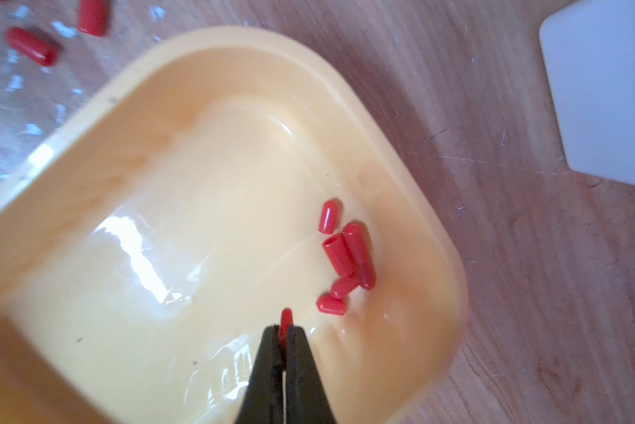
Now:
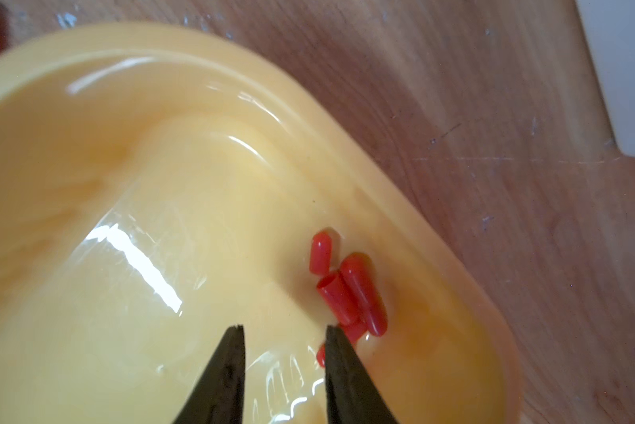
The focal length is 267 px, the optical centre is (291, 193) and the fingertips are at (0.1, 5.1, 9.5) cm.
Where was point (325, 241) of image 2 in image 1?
[333, 208]
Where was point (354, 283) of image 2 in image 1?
[352, 244]
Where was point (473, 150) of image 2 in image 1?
[454, 151]
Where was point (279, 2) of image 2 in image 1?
[317, 19]
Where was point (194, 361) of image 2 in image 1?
[217, 295]
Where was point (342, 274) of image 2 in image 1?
[343, 236]
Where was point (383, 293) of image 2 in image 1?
[373, 255]
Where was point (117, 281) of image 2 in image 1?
[166, 220]
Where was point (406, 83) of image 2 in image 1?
[407, 92]
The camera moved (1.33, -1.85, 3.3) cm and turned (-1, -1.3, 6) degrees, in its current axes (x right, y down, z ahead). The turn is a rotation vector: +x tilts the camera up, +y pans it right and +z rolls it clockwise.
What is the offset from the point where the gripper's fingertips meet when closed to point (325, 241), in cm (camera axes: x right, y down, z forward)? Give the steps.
In image 1: (333, 208)
Lens distortion: small
Without the rotation = (333, 208) rotated by (1, 1.3, -6) degrees = (340, 199)
Shift in y = 199 − 241 = -42 px
Pixels from centre = 199 − 193 = 6 px
Depth = (focal length × move down − pixels from centre × move ahead) ÷ shift = (267 × (-1.85) − 6 × 3.3) ÷ (-42) = (-493.95 − 19.8) ÷ (-42) = -513.75 ÷ (-42) = 12.2 cm
Right of the camera = (x − centre x) × depth ÷ focal length = (325 − 291) × 12.2 ÷ 267 = 1.6 cm
Down from the camera = (y − centre y) × depth ÷ focal length = (241 − 193) × 12.2 ÷ 267 = 2.2 cm
Offset = (right, down, depth) − fingertips = (1.6, 2.2, 12.2) − (0.1, 5.1, 9.5) = (1.5, -2.9, 2.7) cm
Between the fingers? no
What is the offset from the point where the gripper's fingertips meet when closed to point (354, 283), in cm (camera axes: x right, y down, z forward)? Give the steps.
In image 1: (352, 244)
Lens distortion: small
Without the rotation = (352, 244) rotated by (1, 1.3, -6) degrees = (363, 232)
Shift in y = 232 − 283 = -51 px
Pixels from centre = 232 − 193 = 39 px
Depth = (focal length × move down − pixels from centre × move ahead) ÷ shift = (267 × (-1.85) − 39 × 3.3) ÷ (-51) = (-493.95 − 128.7) ÷ (-51) = -622.65 ÷ (-51) = 12.2 cm
Right of the camera ≈ 2.9 cm
Down from the camera ≈ 3.8 cm
Offset = (right, down, depth) − fingertips = (2.9, 3.8, 12.2) − (0.1, 5.1, 9.5) = (2.8, -1.3, 2.7) cm
Between the fingers? no
